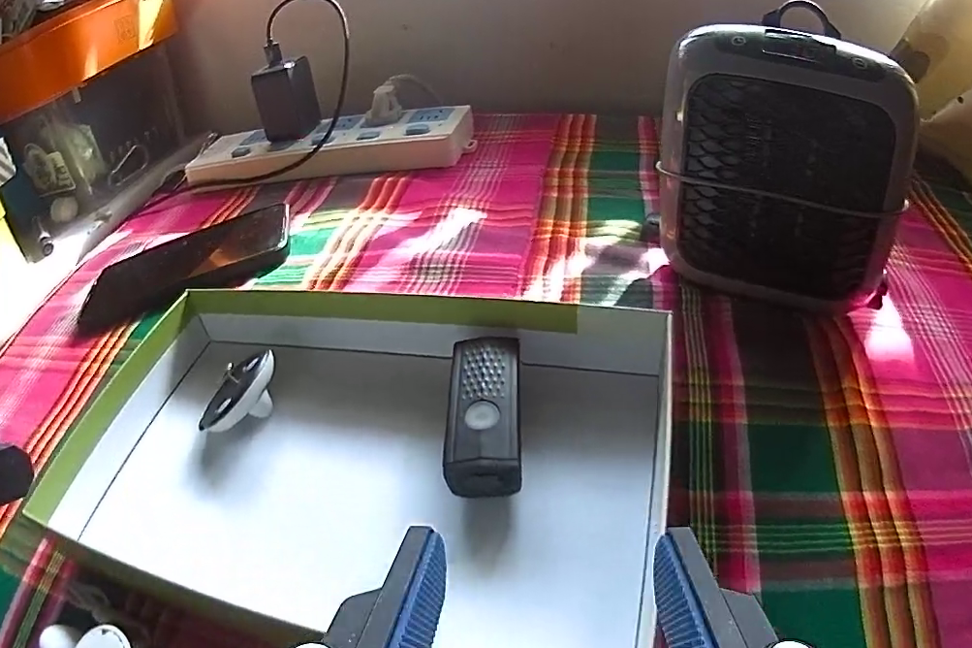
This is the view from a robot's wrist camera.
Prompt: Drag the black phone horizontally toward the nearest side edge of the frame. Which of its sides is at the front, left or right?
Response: left

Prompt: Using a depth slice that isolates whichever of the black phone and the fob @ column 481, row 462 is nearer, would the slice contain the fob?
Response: yes

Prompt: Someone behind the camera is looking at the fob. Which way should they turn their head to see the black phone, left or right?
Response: left

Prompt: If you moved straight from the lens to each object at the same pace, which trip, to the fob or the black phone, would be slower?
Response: the black phone

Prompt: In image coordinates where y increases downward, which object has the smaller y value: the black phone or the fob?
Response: the black phone

